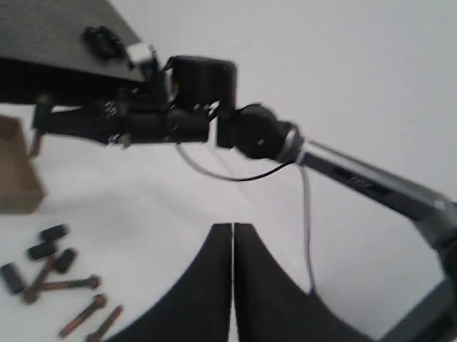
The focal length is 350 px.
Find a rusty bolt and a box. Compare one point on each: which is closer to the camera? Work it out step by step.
Rusty bolt: pixel (31, 295), depth ~ 40.2 cm
Box: pixel (13, 171), depth ~ 50.7 cm
Comparison: 40.2 < 50.7
Closer: rusty bolt
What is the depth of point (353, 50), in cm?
76.5
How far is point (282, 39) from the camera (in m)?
0.836
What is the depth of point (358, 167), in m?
0.419
